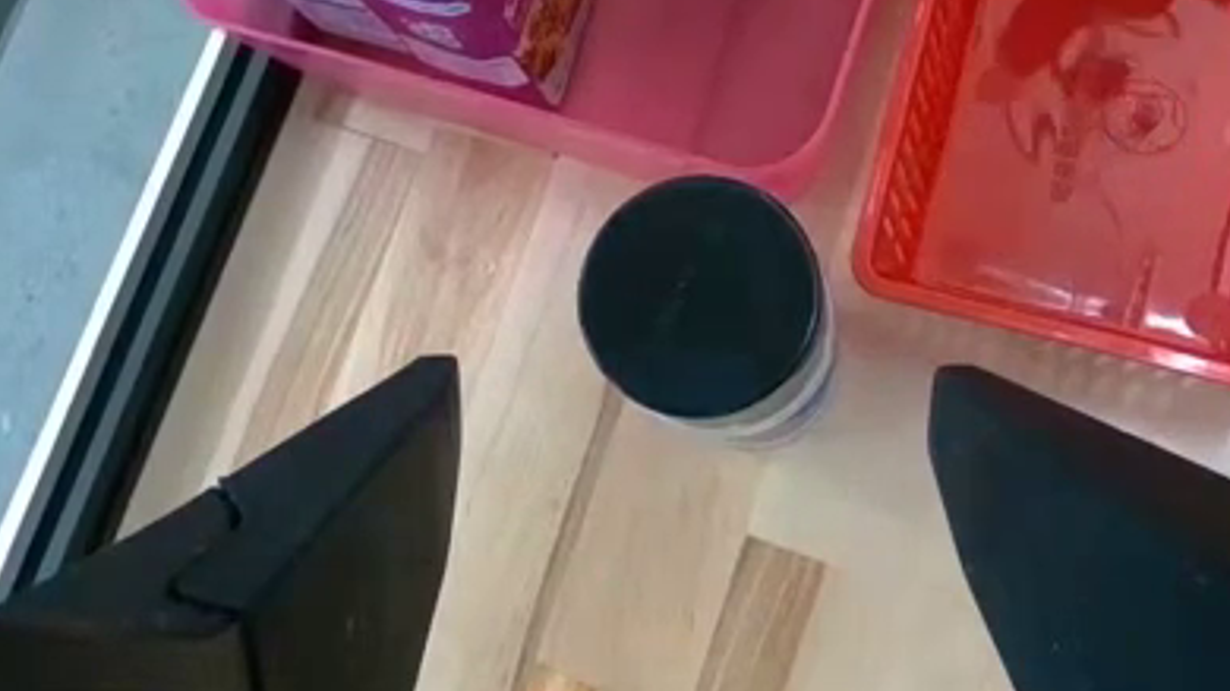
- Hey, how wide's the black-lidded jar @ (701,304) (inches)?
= 1.8
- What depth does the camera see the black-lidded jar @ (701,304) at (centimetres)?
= 18.2
